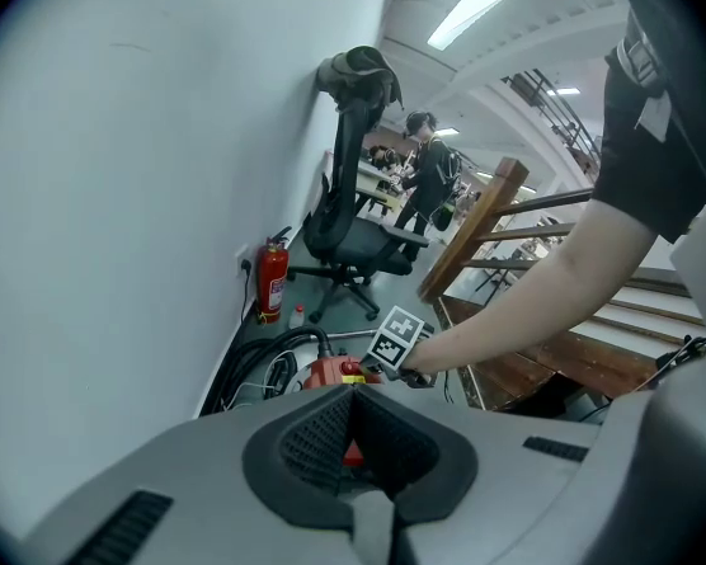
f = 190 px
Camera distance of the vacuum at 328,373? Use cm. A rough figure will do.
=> about 44 centimetres
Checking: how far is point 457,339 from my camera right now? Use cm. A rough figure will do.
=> about 28 centimetres
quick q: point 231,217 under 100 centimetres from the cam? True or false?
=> true
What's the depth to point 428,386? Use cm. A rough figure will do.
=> about 35 centimetres
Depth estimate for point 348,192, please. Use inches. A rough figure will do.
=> about 29 inches
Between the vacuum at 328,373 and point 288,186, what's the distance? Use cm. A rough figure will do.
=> about 94 centimetres
